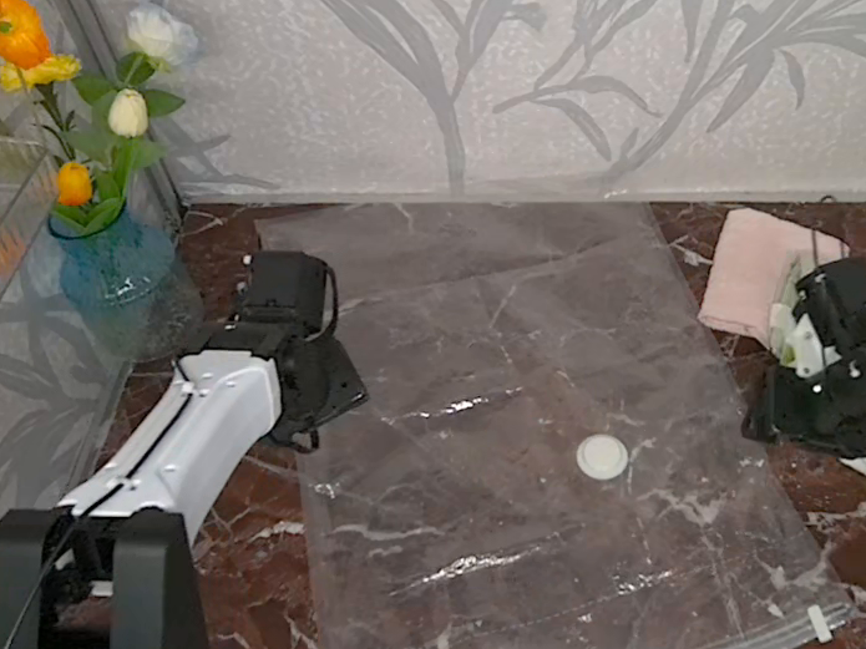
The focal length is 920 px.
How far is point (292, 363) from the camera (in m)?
0.662
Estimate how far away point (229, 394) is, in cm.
59.4
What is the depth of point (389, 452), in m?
0.998
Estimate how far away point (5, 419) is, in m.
0.930
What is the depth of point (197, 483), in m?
0.526
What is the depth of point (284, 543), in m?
0.929
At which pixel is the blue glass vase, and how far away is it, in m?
(126, 282), 0.989 m
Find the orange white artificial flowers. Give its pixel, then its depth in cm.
(95, 125), 92.9 cm
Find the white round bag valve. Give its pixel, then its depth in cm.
(602, 456), 97.3 cm
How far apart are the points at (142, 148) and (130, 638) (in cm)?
63.6
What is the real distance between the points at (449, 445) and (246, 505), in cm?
21.7
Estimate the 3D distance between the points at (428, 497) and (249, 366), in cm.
38.7
